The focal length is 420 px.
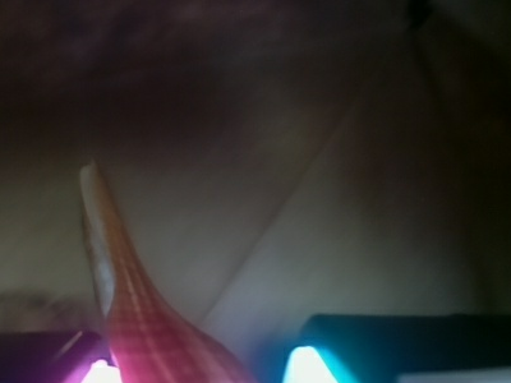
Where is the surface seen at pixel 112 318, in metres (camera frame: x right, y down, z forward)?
(-0.027, 0.024, 0.077)

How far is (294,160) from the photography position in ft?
0.297

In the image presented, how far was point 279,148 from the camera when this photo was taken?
91 mm

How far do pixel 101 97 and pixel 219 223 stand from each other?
1.57 inches

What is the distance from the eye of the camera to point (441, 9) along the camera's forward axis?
90mm

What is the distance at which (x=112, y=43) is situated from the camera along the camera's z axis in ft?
0.300

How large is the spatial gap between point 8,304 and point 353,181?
0.244 feet

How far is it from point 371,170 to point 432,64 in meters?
0.029

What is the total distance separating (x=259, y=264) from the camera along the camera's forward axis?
8.3cm

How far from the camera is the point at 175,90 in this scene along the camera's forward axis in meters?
0.094

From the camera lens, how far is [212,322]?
7.9 centimetres

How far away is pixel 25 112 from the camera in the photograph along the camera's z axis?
0.296 ft

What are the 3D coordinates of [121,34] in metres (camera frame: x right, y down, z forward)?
(-0.029, -0.035, 0.091)

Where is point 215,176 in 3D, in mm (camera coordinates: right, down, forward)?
(-8, -3, 88)

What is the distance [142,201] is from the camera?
0.280 feet

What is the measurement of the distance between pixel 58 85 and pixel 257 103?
46 mm

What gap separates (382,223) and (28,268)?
0.236ft
